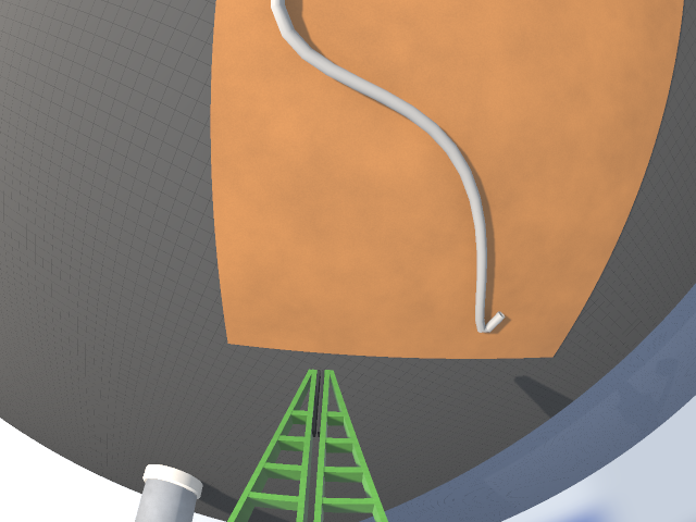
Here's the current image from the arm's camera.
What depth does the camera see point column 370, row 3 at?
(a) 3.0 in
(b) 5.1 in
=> b
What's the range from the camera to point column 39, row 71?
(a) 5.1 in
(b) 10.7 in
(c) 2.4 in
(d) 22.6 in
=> a
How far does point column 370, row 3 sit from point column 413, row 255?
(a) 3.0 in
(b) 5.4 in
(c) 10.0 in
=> b
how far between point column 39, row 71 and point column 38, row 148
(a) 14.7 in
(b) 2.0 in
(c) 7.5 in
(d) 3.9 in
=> b
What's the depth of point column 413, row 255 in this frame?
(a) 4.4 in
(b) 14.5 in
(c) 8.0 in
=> c
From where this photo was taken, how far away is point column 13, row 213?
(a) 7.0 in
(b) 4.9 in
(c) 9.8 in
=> a
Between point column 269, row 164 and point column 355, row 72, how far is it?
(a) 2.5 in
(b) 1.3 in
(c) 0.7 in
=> a
